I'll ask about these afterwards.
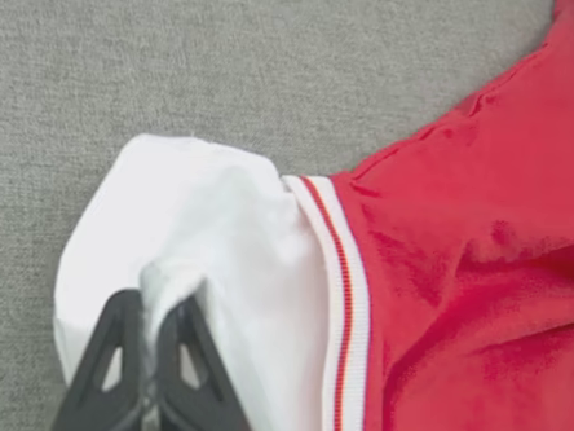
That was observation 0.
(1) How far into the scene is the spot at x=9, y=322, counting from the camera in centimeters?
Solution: 14.6
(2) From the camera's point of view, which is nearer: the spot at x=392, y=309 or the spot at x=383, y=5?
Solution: spot at x=392, y=309
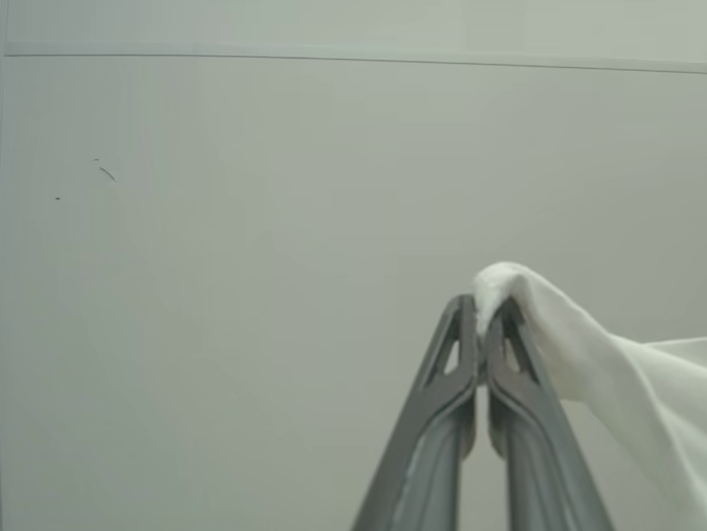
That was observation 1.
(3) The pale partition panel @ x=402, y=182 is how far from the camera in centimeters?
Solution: 57.7
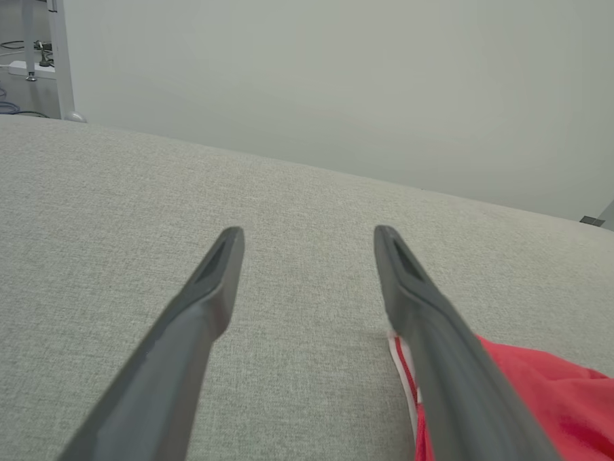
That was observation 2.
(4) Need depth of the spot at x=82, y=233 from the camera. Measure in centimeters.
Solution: 24.3
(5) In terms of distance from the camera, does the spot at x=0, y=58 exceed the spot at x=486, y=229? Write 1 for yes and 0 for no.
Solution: 1
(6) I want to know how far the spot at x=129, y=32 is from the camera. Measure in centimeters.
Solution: 54.5
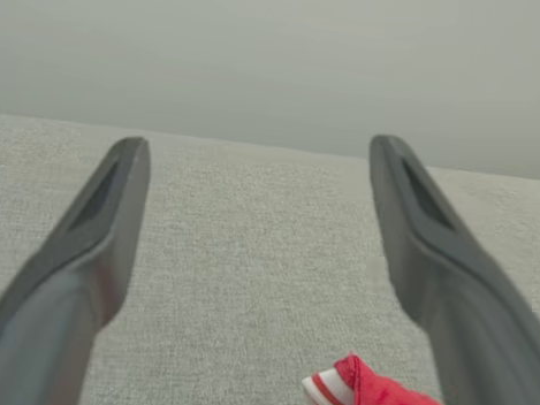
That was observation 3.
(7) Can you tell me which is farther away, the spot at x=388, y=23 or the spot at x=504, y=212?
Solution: spot at x=388, y=23
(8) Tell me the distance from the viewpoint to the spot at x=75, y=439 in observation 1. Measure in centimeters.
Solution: 56.8
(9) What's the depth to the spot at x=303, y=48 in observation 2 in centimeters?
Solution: 56.0
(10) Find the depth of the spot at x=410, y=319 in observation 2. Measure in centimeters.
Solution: 8.0
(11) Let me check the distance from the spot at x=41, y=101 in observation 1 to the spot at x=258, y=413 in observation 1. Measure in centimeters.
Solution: 40.5
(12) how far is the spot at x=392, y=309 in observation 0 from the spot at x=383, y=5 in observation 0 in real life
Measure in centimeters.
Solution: 14.1
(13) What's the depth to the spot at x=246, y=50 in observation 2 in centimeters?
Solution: 56.3
